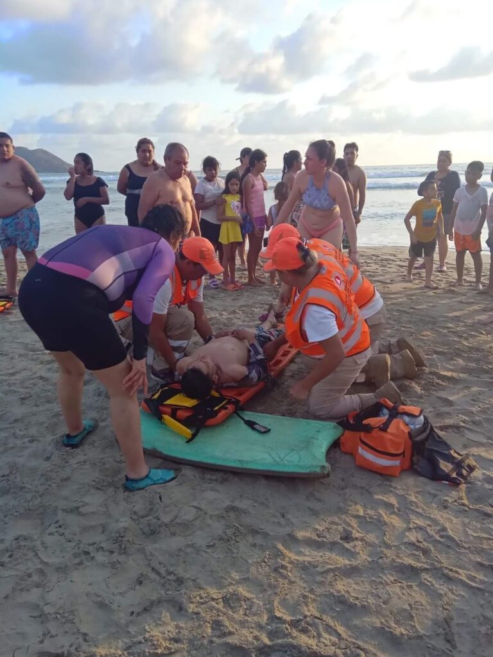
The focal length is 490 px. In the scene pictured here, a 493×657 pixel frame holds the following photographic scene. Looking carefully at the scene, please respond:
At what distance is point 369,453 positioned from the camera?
9.49 feet

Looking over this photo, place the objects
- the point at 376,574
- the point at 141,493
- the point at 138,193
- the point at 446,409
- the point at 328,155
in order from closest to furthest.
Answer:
the point at 376,574 → the point at 141,493 → the point at 446,409 → the point at 328,155 → the point at 138,193

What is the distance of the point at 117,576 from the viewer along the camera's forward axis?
224 cm

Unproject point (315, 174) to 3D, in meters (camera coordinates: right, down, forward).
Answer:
(0.66, -1.48, 4.71)

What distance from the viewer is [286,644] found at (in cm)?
192

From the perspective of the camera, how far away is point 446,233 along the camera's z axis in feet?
26.1

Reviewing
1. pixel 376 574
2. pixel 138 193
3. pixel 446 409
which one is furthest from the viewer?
pixel 138 193

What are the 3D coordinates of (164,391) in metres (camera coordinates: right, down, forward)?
(-0.59, 0.45, 3.51)

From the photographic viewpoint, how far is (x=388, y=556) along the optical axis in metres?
2.32

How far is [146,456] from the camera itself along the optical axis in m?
3.10

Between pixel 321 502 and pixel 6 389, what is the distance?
2721 millimetres

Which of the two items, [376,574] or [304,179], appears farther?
[304,179]

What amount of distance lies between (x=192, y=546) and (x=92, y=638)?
585mm

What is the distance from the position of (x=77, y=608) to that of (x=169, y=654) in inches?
18.4

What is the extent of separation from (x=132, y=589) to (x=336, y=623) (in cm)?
89

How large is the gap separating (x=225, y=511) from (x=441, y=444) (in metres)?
1.38

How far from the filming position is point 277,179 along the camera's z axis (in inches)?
1391

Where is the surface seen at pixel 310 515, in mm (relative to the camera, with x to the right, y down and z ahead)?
(339, 992, 2598)

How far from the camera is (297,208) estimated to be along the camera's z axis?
657 cm

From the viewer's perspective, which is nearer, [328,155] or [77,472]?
[77,472]

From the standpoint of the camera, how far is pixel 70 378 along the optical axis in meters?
2.94

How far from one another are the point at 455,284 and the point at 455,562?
18.2 ft

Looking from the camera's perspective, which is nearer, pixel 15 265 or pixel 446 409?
pixel 446 409
